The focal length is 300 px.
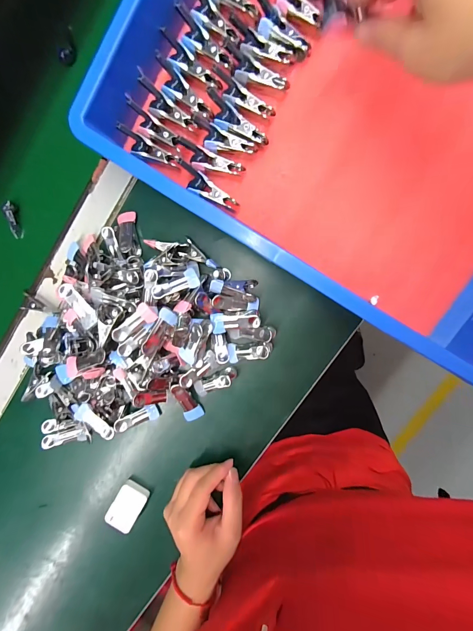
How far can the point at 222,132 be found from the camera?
11.53 inches

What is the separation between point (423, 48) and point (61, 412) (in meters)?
0.464

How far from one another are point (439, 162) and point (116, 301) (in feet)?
1.163

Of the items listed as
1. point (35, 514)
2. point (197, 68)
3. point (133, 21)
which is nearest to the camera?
point (133, 21)

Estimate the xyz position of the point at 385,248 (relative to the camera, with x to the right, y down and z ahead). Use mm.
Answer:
(152, -68, 308)

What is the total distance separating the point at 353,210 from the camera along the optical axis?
30.9 cm

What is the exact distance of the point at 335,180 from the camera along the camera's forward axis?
0.310m

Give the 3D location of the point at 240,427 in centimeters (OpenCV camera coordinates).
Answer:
(0.5, 13.5, 36.4)

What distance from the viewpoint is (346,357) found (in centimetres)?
52.2

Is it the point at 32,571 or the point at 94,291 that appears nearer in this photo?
the point at 94,291

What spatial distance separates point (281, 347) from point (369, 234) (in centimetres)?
15.6

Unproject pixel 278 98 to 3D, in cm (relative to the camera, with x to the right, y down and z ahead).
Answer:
(4.2, -21.4, 29.7)

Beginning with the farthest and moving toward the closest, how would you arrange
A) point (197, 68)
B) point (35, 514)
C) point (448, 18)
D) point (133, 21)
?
1. point (35, 514)
2. point (197, 68)
3. point (133, 21)
4. point (448, 18)

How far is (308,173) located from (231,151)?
0.267ft

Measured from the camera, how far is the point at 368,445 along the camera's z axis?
1.598 feet

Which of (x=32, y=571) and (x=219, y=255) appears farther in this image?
(x=32, y=571)

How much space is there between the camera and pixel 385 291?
30.9 cm

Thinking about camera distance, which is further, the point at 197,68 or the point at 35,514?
the point at 35,514

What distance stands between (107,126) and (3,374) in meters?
0.327

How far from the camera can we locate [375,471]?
1.453 feet

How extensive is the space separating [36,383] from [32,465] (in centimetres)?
18.0

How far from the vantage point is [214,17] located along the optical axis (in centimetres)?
28.2

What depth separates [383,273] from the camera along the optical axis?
309mm
